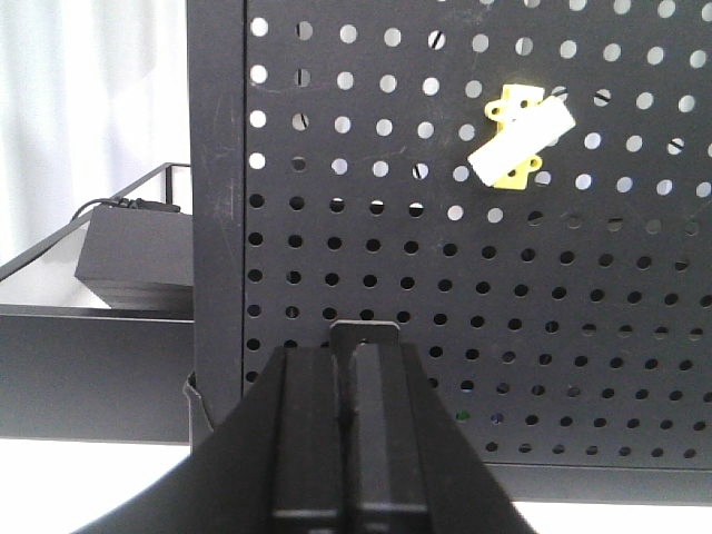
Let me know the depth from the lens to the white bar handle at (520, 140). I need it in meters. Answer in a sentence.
It's about 0.193 m away.
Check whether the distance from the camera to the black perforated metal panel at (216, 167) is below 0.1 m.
nope
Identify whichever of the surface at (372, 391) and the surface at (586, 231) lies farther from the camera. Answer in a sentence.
The surface at (586, 231), it's more distant.
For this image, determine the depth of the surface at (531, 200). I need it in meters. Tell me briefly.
0.214 m or so.
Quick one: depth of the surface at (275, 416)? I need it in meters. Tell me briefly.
Somewhere near 0.084 m.
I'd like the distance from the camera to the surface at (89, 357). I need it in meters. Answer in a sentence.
I'd say 0.266 m.
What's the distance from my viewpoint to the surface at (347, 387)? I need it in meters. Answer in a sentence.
I'd estimate 0.098 m.
